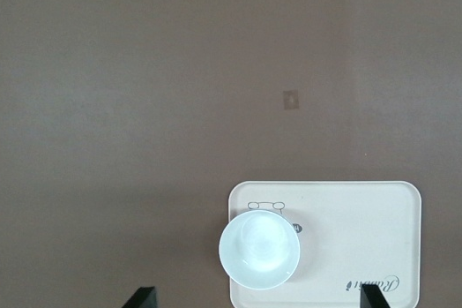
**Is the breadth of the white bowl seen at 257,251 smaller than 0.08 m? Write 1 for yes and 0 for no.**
0

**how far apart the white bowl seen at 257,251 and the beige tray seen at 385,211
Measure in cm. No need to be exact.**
Roughly 21 cm in a straight line.

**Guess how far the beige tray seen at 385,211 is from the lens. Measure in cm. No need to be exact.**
Close to 55 cm.

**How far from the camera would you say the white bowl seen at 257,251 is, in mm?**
That's 541 mm.

